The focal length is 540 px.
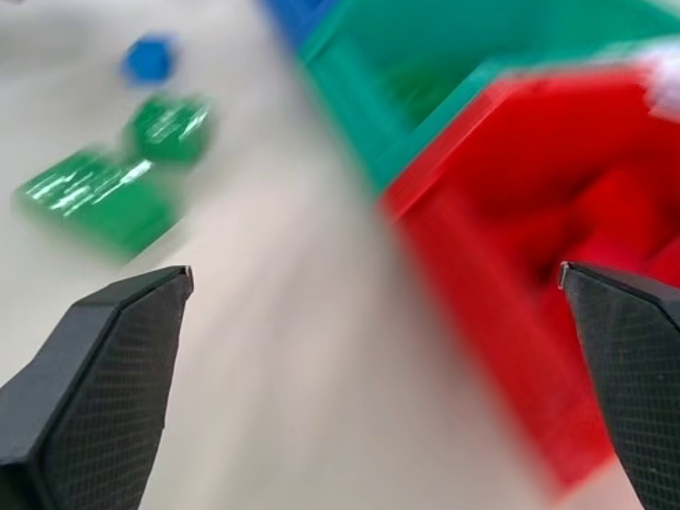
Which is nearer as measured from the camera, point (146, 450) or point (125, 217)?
point (146, 450)

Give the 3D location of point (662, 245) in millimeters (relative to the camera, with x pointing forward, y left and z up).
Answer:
(192, -117, 3)

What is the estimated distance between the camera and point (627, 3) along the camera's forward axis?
26.5 centimetres

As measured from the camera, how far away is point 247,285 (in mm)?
217

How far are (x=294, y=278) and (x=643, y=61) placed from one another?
153 millimetres

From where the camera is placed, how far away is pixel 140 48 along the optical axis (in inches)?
11.76

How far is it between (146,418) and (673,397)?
0.073 metres

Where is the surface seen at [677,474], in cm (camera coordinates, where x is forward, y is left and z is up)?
(6.9, -4.3, -2.8)

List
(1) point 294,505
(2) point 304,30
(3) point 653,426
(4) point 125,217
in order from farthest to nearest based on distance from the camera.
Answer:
(2) point 304,30 → (4) point 125,217 → (1) point 294,505 → (3) point 653,426

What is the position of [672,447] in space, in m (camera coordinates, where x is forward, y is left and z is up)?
(0.070, -0.043, -0.025)

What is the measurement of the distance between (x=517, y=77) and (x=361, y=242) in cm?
9.8

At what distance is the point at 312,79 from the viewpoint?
0.874 feet

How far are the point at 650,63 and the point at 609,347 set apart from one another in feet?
0.488

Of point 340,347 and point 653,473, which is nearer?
point 653,473

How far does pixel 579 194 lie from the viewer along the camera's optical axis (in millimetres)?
213

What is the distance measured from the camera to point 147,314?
82mm

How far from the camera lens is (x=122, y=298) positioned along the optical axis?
0.078m

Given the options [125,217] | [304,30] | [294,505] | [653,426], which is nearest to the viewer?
[653,426]

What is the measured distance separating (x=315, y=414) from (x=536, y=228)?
100mm

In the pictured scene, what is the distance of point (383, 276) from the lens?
0.220 m

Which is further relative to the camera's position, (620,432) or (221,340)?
(221,340)

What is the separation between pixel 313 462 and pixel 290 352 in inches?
1.61

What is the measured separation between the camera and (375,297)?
0.699ft
